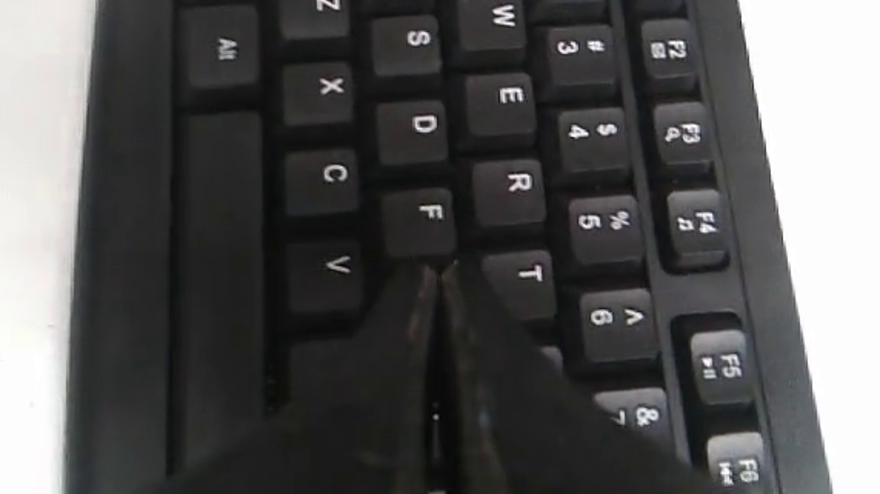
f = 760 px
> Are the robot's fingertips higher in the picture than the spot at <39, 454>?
yes
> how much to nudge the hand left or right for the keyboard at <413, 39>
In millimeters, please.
left by 4
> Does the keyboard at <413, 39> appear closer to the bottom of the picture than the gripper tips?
no
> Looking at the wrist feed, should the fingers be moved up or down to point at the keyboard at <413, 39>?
up
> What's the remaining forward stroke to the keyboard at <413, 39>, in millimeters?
62
